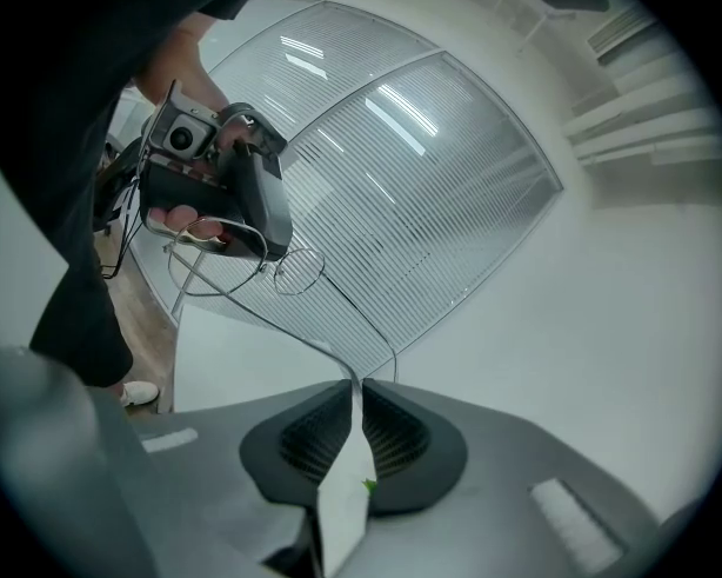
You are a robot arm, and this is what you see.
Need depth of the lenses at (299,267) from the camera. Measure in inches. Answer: approx. 28.5 in
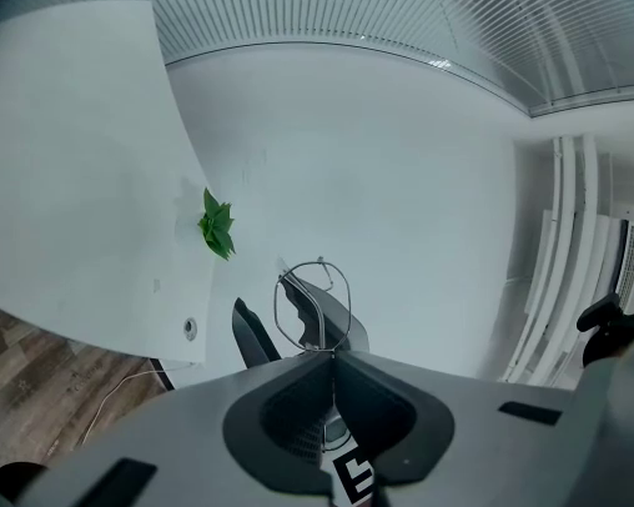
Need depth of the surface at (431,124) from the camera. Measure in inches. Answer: approx. 19.7 in
